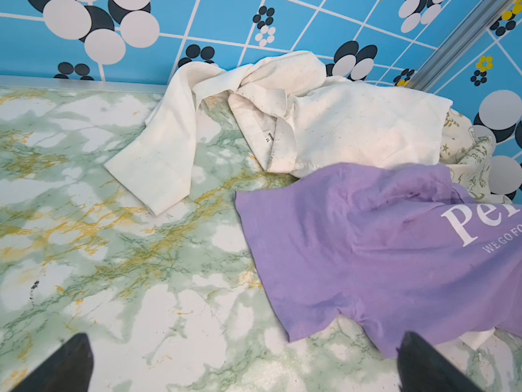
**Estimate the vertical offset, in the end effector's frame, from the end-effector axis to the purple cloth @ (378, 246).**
0.194 meters down.

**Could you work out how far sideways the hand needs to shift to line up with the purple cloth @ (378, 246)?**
0.191 meters right.

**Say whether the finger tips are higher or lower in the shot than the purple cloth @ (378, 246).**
Lower.

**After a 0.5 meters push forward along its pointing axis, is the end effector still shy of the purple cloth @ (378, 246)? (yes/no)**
No.

